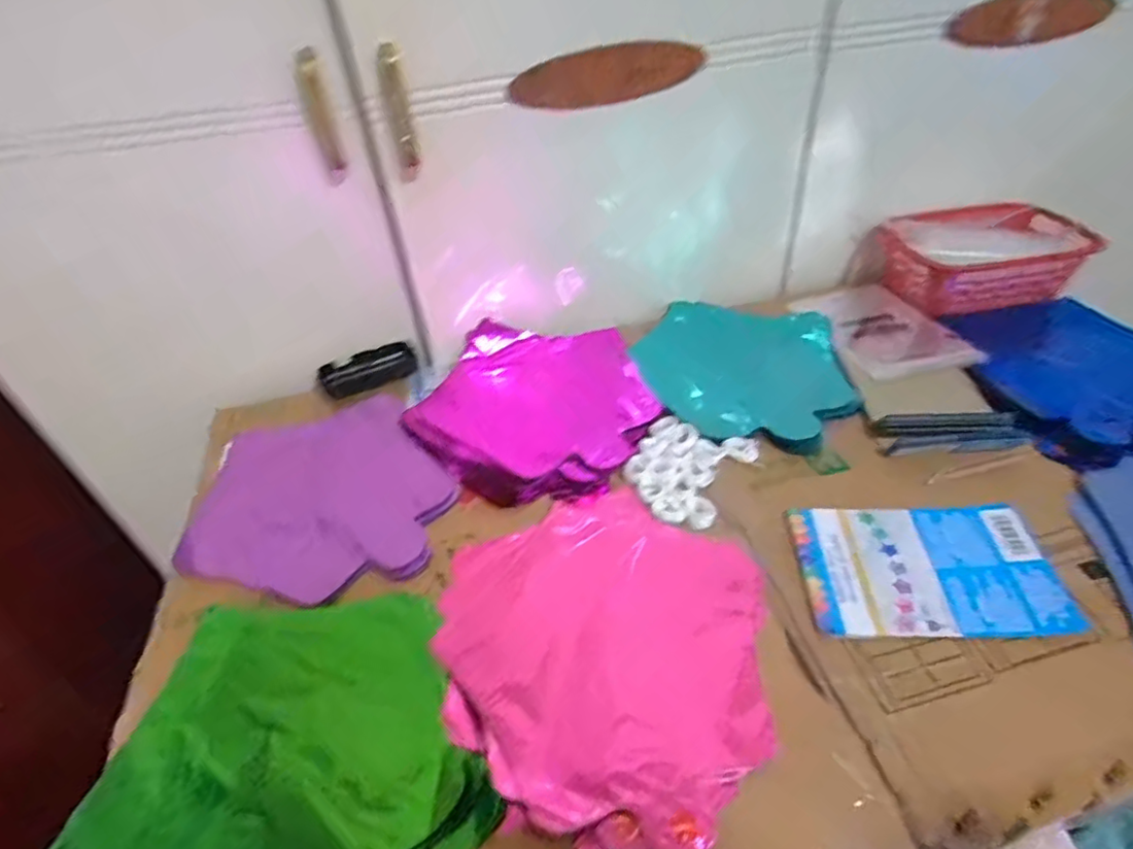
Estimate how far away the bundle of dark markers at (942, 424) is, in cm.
60.2
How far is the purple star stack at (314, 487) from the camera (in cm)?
60.1
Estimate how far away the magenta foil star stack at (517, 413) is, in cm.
66.0
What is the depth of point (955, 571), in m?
0.497
